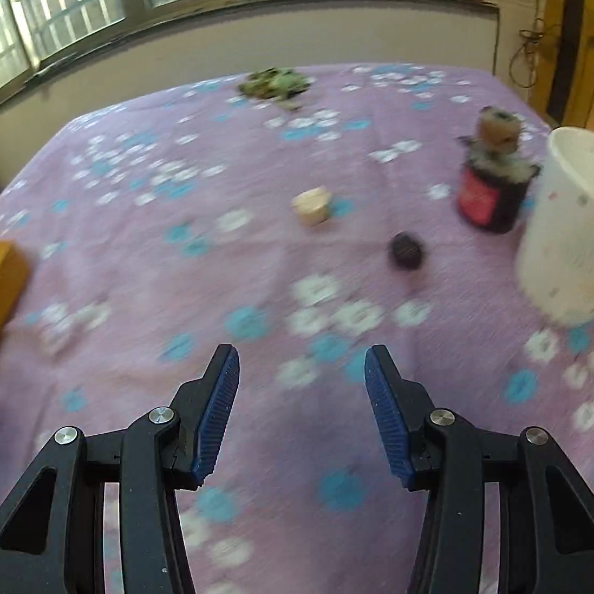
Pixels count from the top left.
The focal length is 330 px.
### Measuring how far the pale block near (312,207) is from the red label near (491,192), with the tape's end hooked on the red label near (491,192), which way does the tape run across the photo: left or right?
Left

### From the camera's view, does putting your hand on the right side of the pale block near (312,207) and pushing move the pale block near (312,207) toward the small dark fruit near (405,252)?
No

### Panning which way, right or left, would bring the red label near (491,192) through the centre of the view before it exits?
Right

